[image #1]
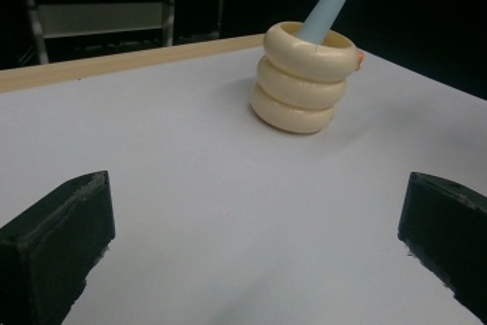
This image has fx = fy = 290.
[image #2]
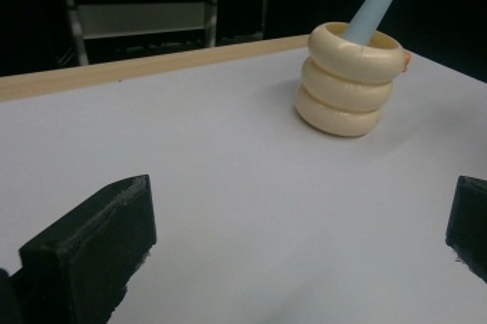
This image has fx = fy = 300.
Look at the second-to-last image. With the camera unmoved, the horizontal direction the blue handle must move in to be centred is left.
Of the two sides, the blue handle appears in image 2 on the right.
